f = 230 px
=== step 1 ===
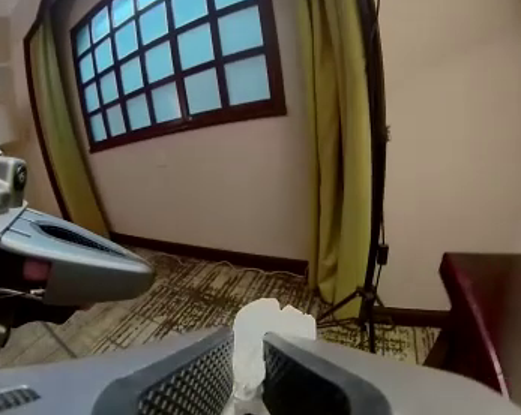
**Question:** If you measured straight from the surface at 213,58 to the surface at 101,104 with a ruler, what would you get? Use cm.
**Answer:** 109.8 cm.

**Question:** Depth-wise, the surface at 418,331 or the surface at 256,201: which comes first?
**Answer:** The surface at 418,331.

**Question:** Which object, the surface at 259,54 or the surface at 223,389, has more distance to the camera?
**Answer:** The surface at 259,54.

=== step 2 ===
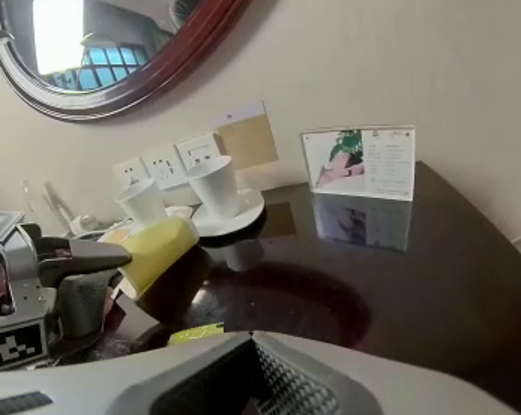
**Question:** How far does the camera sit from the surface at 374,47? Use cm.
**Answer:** 32.0 cm.

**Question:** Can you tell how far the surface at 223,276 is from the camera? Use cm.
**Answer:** 28.5 cm.

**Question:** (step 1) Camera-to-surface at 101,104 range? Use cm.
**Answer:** 147.9 cm.

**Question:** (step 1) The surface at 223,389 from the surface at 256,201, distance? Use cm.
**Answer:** 117.4 cm.

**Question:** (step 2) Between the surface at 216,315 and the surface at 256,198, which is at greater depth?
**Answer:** The surface at 256,198.

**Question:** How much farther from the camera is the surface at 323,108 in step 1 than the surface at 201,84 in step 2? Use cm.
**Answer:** 42.3 cm.

